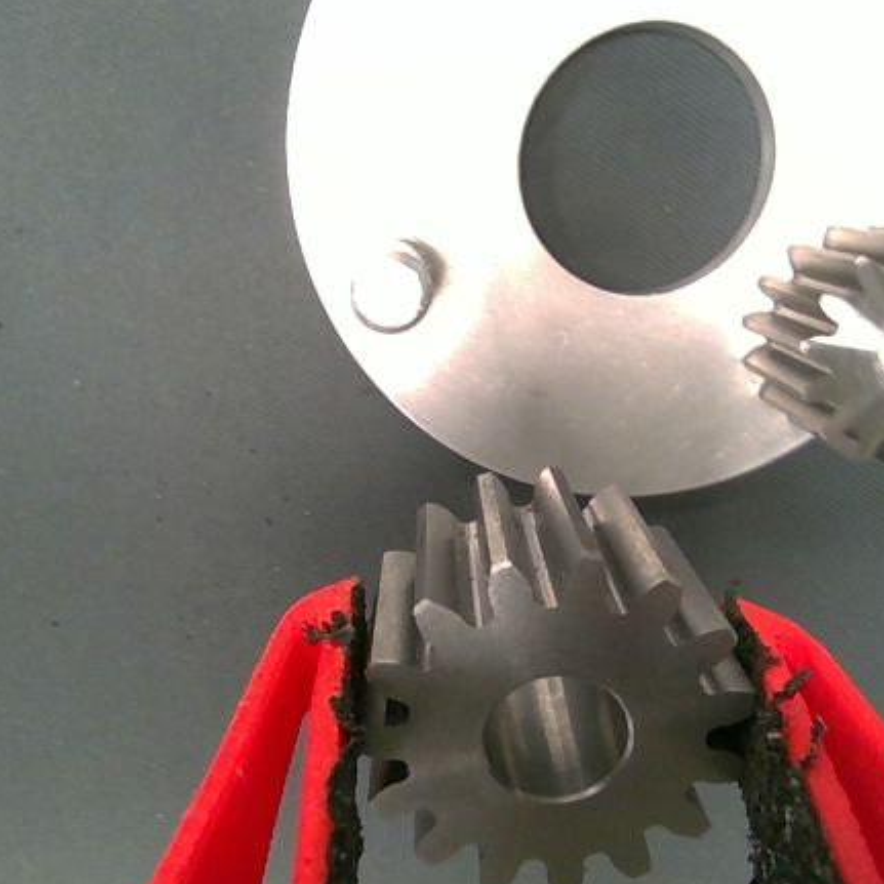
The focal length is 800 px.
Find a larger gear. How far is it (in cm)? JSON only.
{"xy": [556, 673], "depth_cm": 8.1}
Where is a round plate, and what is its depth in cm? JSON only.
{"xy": [437, 31], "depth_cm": 15.3}
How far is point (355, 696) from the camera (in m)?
0.081
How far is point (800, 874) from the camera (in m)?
0.071
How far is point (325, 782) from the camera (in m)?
0.068
